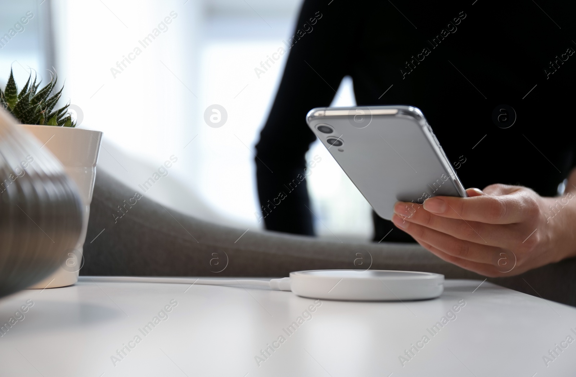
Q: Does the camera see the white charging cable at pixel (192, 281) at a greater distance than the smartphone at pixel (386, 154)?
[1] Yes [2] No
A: [1] Yes
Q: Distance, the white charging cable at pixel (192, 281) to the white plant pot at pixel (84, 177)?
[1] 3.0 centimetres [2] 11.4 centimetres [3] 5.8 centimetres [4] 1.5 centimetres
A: [2] 11.4 centimetres
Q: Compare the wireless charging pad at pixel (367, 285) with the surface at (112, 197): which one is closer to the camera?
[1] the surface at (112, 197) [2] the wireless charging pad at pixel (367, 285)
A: [2] the wireless charging pad at pixel (367, 285)
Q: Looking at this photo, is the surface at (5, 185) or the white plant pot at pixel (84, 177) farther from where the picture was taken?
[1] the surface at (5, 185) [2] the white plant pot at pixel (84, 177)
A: [2] the white plant pot at pixel (84, 177)
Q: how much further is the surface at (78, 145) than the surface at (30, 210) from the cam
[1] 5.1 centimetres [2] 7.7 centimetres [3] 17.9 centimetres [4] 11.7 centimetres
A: [3] 17.9 centimetres
